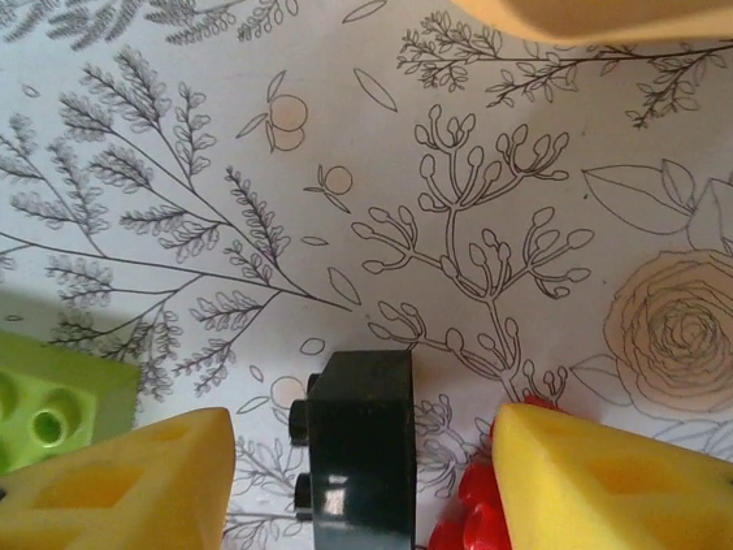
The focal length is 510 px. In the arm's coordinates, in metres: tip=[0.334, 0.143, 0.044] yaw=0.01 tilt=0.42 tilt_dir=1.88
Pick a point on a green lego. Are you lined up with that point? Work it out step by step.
Green lego: at (24, 401)
Where the gripper would land: (365, 430)
Error right in the picture ~ -0.080 m
Error up in the picture ~ -0.001 m
Picture right, in the arm's axes = (cos(yaw), sin(yaw)) = (cos(0.01), sin(0.01)) = (1.000, 0.010)
Picture up, in the arm's axes = (-sin(yaw), cos(yaw)) = (-0.010, 1.000)
Move = error right * picture right + error up * picture up = -0.080 * (1.000, 0.010) + (-0.001) * (-0.010, 1.000) = (-0.080, -0.002) m
Target = tip + move = (0.334, 0.143) + (-0.080, -0.002) = (0.254, 0.141) m
Length of the move = sqrt((-0.080)**2 + (-0.002)**2) = 0.080 m
Lined up (within 0.02 m)? 0.080 >= 0.02, so no
